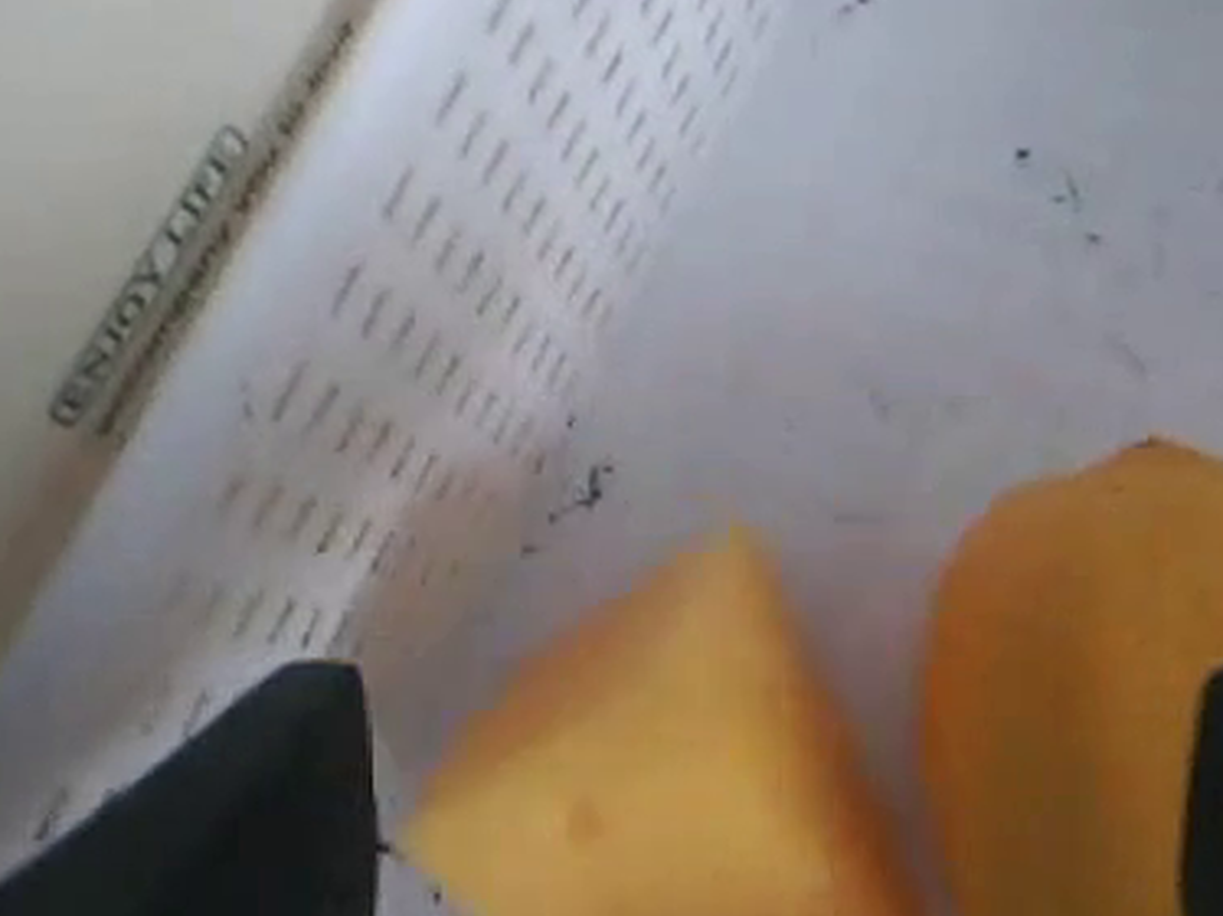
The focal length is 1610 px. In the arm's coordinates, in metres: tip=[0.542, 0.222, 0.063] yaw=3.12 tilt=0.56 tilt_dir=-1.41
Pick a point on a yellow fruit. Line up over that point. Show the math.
Yellow fruit: at (655, 819)
Where the gripper would land: (819, 724)
Offset right in the picture ≈ -0.016 m
Offset up in the picture ≈ -0.009 m
Picture right, in the arm's axes = (cos(yaw), sin(yaw)) = (cos(3.12), sin(3.12)) = (-1.000, 0.022)
Picture up, in the arm's axes = (-sin(yaw), cos(yaw)) = (-0.022, -1.000)
Move = offset right * picture right + offset up * picture up = -0.016 * (-1.000, 0.022) + (-0.009) * (-0.022, -1.000) = (0.016, 0.009) m
Goal = tip + move = (0.542, 0.222) + (0.016, 0.009) = (0.558, 0.231) m
Distance to move = sqrt(0.016^2 + 0.009^2) = 0.018 m
Already lined up (within 0.02 m)? 0.018 < 0.02, so yes
